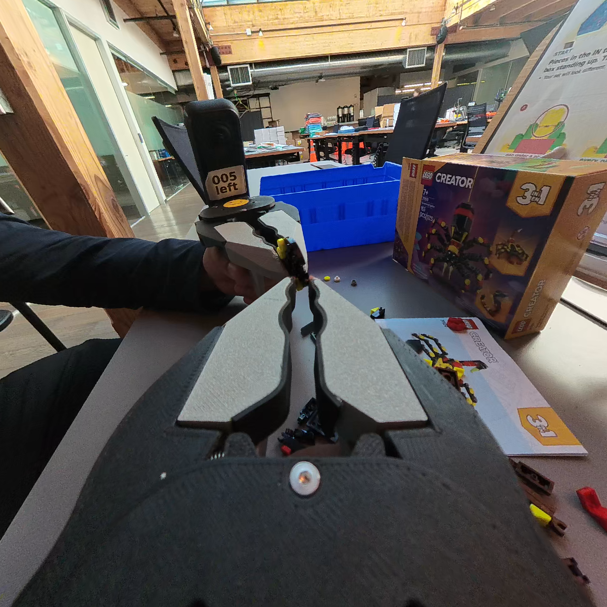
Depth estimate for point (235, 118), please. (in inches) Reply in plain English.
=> Maybe 9 inches.
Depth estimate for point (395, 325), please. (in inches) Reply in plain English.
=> Maybe 10 inches.
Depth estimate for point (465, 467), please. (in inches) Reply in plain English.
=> Maybe 2 inches.
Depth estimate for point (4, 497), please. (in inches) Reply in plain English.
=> Maybe 11 inches.
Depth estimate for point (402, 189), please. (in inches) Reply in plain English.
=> Maybe 13 inches.
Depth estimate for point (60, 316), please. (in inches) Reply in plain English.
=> Maybe 70 inches.
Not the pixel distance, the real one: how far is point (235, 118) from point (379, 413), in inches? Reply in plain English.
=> I'd say 10 inches.
